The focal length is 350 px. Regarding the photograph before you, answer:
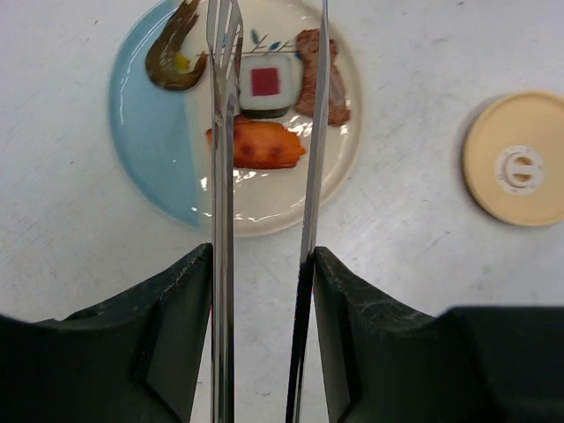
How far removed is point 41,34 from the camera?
28.0 cm

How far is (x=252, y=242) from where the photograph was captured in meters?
0.292

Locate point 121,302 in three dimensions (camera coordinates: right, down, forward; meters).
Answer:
(-0.038, 0.022, 0.085)

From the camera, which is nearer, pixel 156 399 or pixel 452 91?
pixel 156 399

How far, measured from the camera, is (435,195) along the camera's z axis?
0.987ft

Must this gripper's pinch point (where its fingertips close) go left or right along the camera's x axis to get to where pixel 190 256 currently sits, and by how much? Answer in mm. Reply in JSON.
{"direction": "left", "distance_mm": 26}

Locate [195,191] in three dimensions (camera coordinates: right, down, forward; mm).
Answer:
(-65, -19, 282)

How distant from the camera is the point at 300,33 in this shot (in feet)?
0.907

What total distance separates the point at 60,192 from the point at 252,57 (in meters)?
0.190

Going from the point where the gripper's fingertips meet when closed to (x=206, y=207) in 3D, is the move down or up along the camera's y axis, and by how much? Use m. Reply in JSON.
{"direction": "up", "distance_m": 0.023}

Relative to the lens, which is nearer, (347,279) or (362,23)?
(347,279)

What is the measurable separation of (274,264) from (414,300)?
0.127 m

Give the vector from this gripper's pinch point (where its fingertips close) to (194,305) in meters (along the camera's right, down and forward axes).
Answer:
(-0.021, 0.013, -0.035)

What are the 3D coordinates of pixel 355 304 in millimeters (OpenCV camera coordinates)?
(19, 21, 81)

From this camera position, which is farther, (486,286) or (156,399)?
(486,286)

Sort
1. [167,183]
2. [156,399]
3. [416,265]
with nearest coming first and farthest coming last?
[156,399] → [167,183] → [416,265]

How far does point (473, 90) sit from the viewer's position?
30.2 centimetres

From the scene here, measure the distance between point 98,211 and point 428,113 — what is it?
0.293 meters

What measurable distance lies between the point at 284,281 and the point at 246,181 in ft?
0.296

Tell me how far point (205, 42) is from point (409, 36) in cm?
17.5

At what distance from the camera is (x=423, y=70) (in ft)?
0.982

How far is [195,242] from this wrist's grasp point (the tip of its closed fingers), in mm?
153

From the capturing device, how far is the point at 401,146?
0.980ft

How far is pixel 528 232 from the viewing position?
0.305 meters

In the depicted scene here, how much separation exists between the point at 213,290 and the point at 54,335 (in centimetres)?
9.7

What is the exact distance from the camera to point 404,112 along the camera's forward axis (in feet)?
0.980

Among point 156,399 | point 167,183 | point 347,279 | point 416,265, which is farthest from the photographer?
point 416,265
